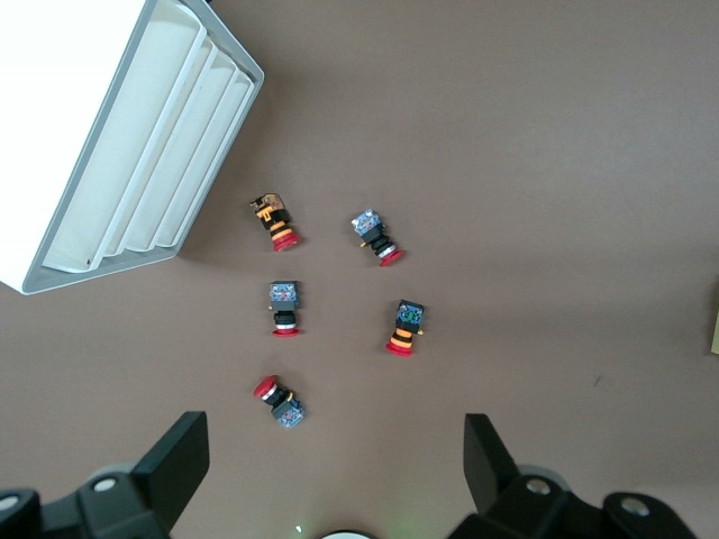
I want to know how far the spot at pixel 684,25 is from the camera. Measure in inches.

About 22.5 inches.

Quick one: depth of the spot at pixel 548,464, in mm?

About 670 millimetres.

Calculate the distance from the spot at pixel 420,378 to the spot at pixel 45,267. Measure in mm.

About 485 millimetres.

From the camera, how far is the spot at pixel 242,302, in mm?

About 642 millimetres.

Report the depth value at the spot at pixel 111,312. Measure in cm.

About 64.9 centimetres.

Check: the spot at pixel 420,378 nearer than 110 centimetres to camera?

Yes.

